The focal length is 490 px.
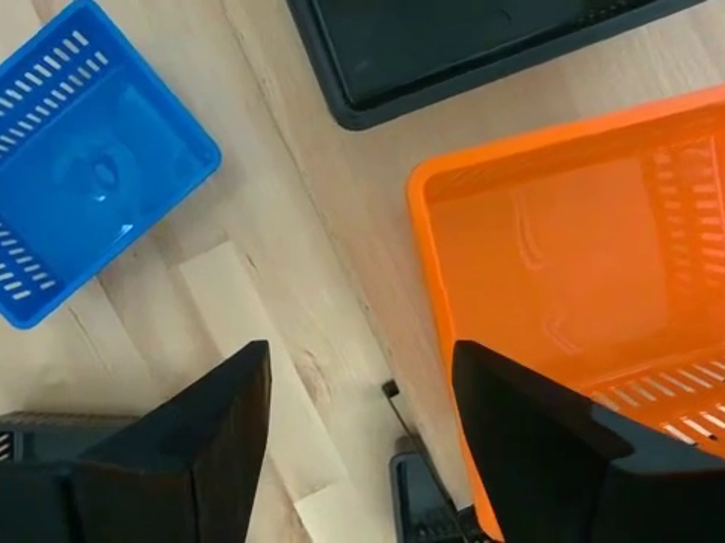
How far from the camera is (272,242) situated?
0.329 m

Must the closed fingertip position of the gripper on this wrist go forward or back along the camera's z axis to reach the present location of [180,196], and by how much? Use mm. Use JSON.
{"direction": "forward", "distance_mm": 160}

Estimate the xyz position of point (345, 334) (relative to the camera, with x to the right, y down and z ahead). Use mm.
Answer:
(-13, 44, 342)

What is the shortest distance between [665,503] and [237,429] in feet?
0.179

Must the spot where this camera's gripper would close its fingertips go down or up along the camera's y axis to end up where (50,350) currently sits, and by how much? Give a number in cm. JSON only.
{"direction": "down", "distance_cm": 3.4}

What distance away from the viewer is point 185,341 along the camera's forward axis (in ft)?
1.069

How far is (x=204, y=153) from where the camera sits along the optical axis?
31.1cm

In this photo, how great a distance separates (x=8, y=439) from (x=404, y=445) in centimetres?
26.7

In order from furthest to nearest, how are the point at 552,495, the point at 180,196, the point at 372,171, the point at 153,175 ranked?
1. the point at 153,175
2. the point at 180,196
3. the point at 372,171
4. the point at 552,495

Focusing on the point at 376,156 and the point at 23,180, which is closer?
the point at 376,156

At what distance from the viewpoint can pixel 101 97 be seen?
30.3cm

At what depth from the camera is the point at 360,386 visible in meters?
0.347

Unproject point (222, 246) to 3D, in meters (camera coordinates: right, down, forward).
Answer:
(-0.095, -0.017, 0.324)

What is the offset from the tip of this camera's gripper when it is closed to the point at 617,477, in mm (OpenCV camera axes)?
(28, 5, -50)

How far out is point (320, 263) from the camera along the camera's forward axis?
335 mm

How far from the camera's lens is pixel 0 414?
1.021 ft

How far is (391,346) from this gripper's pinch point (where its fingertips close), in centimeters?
8.6

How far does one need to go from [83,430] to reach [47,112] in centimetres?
20.2

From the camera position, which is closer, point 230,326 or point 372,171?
point 372,171

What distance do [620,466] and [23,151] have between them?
36.0 cm

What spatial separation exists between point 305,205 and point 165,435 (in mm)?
278

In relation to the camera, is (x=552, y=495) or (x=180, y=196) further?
(x=180, y=196)

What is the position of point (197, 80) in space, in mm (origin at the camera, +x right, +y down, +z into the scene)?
(-109, -125, 312)

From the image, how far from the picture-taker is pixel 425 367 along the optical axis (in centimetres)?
19.7

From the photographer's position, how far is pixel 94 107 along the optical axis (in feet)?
0.993

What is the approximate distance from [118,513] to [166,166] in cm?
30.8

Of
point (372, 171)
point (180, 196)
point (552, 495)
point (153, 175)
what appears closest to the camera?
point (552, 495)
